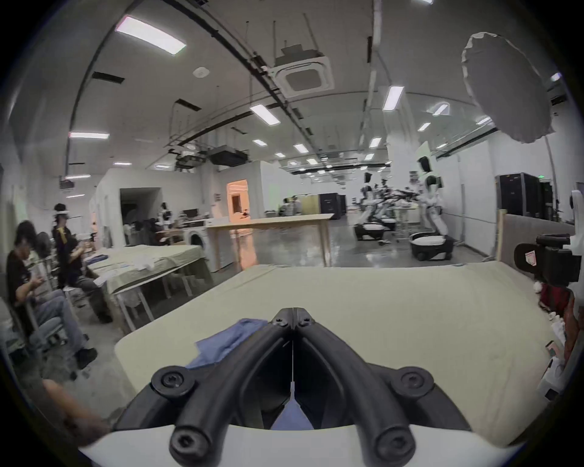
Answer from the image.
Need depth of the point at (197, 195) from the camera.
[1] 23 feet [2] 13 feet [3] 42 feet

1

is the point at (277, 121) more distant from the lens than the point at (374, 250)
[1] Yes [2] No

1

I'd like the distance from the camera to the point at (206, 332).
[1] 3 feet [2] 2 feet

2

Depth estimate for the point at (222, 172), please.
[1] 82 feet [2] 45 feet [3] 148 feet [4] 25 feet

4

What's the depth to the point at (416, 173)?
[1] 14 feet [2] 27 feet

1

